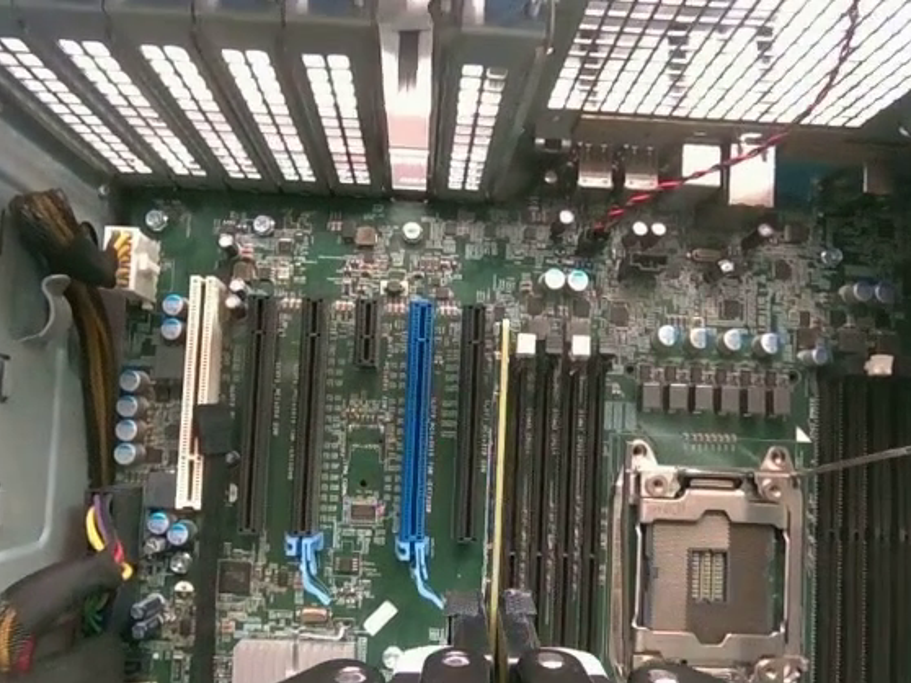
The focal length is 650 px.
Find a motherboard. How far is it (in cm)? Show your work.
Position in the image: (395, 409)
Opposite edges: (120, 466), (815, 461)
Size in the image = √((815 − 120)² + (466 − 461)²) = 695 px
True size ≈ 27.3 cm
Depth = focal length × true size ÷ size in the image = 650 × 27.3 ÷ 695 = 25.5 cm
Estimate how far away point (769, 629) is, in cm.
24.9
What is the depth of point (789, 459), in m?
0.254
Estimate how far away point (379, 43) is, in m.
0.155
